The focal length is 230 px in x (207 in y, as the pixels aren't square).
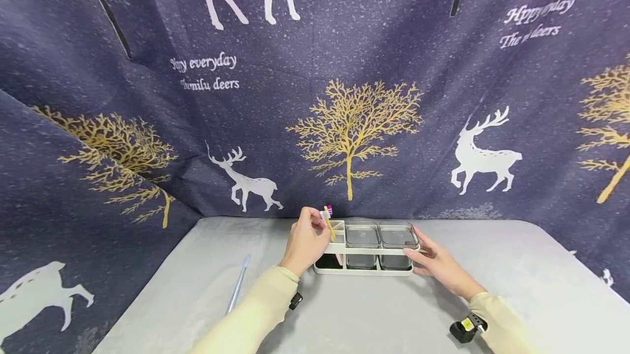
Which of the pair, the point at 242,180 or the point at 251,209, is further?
the point at 251,209

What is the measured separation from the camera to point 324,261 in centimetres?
55.4

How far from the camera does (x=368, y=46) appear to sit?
0.38 metres

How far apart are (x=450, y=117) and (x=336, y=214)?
40.0cm

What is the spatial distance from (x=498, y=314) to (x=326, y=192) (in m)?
0.42

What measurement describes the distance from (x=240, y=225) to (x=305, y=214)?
34.5 cm

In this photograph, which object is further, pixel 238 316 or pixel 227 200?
pixel 227 200

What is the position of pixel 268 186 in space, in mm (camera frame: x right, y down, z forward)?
(-122, 25, 591)

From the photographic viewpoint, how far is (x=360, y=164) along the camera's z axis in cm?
57.8

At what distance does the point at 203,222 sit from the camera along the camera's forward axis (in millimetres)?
712

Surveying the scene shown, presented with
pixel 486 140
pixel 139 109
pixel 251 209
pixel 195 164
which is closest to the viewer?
pixel 139 109

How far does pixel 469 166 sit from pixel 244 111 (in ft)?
1.79

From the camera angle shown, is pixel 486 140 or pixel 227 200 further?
pixel 227 200

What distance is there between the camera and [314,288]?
50.6 cm

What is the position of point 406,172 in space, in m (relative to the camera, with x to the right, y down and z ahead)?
(0.219, -0.014, 0.564)

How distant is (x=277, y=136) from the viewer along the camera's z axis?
1.582 ft

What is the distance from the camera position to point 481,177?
58.4 cm

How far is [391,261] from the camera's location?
1.707 feet

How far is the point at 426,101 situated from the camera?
47.2 cm

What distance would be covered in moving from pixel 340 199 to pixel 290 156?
217 mm

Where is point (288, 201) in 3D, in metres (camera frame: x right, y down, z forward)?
(-0.076, 0.072, 0.631)

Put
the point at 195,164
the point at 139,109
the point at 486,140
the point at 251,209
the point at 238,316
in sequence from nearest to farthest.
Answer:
1. the point at 238,316
2. the point at 139,109
3. the point at 486,140
4. the point at 195,164
5. the point at 251,209

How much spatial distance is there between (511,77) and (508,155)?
19.3 cm
